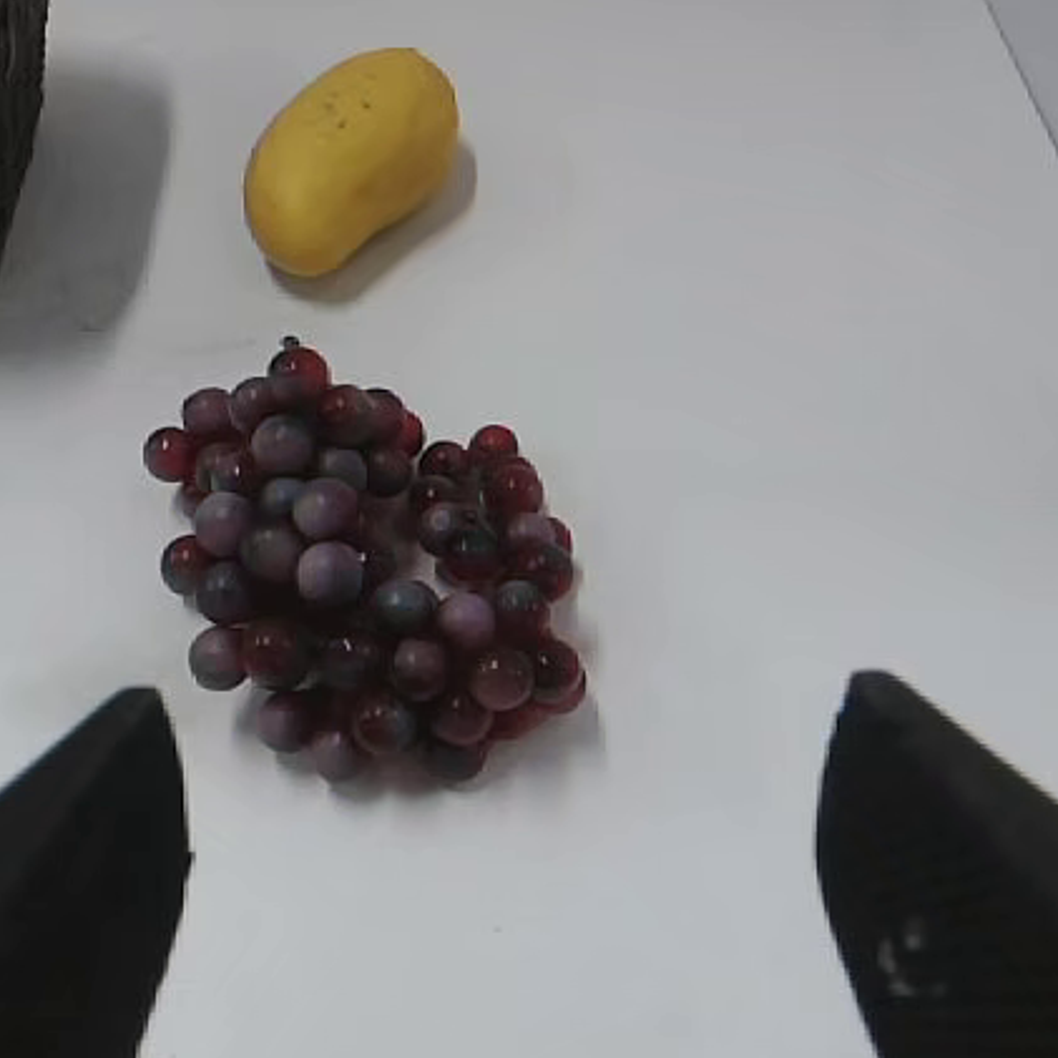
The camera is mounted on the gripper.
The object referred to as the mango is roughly 99 mm long.
